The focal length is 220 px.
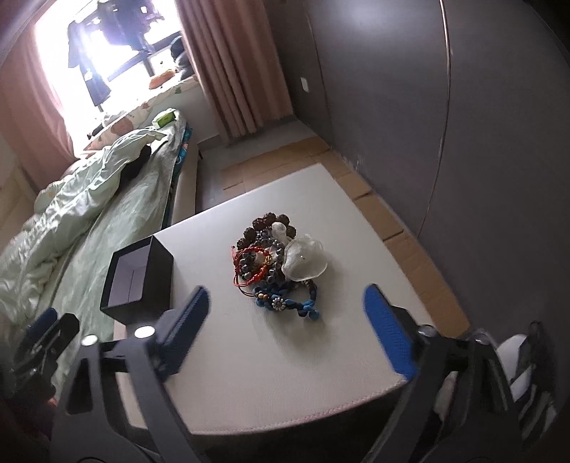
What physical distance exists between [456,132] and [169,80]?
2295 mm

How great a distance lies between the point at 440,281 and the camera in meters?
0.586

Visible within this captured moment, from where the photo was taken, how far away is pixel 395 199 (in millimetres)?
778

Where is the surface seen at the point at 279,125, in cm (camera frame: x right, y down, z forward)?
(-5.2, -83.7, 164.8)

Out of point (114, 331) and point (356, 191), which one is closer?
point (114, 331)

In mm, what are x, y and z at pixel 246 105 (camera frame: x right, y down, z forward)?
(-285, -889, 1398)

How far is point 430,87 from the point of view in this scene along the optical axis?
1.189ft

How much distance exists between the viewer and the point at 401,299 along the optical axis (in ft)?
0.649

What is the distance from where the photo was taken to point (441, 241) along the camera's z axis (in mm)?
564

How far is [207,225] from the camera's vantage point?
361 mm

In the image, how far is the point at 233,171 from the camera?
1.338 meters

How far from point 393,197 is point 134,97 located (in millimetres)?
2520

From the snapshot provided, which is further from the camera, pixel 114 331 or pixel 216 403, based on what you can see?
pixel 114 331

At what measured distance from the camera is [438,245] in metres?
0.588

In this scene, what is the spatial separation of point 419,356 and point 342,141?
1.135m

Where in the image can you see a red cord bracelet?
[251,267]

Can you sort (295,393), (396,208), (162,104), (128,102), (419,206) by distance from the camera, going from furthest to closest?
(128,102)
(162,104)
(396,208)
(419,206)
(295,393)

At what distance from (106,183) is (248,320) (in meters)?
0.740
